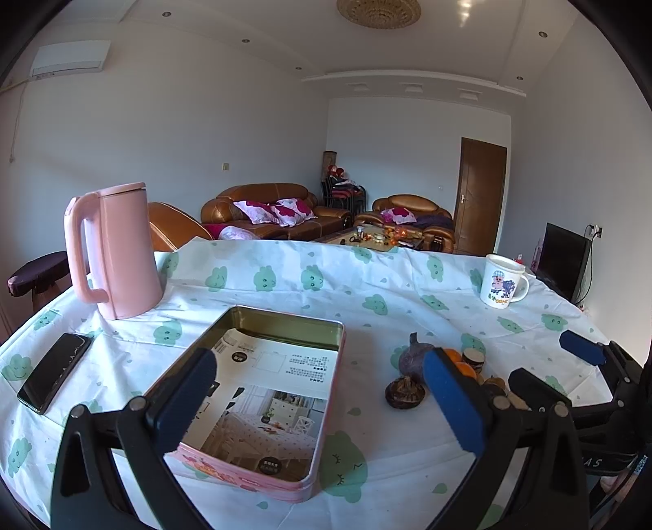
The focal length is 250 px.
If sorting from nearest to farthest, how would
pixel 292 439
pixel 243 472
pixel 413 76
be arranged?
pixel 243 472 → pixel 292 439 → pixel 413 76

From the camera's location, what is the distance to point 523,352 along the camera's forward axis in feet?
0.953

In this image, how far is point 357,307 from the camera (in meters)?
0.421

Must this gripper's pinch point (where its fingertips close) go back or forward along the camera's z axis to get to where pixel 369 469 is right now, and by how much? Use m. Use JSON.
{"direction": "forward", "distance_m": 0.027}

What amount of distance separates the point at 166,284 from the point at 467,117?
4.873 m

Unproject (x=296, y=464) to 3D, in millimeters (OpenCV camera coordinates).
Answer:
(-19, 150, 160)

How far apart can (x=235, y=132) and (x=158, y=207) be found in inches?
77.85

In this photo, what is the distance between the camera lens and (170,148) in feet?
6.368

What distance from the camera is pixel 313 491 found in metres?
0.139

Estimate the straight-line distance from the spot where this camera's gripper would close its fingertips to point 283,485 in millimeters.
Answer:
95

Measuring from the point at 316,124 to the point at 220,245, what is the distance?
449.5cm

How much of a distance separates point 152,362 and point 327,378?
0.212 m

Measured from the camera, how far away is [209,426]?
0.183 meters

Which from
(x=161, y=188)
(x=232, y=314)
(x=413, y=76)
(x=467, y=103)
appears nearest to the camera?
(x=232, y=314)

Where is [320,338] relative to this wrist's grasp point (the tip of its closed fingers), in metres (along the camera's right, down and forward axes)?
(0.002, 0.040, 0.176)

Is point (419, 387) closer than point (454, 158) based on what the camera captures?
Yes

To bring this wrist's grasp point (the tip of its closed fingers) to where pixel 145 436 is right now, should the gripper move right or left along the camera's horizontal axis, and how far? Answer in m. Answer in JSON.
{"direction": "left", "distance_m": 0.049}

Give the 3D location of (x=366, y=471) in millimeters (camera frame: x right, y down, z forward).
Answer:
(39, 157, 156)

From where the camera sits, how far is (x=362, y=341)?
33.0 cm

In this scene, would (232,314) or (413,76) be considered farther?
(413,76)

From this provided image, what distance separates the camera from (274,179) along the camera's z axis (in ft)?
11.331

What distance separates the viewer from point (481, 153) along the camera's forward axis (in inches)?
127.42

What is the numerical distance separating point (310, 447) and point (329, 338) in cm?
14.4

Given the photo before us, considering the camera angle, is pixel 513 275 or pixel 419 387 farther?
pixel 513 275

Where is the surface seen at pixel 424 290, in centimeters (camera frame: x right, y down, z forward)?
(22.2, 2.3, 49.5)

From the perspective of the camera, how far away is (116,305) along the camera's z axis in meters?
0.306

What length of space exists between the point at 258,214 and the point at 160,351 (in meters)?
2.352
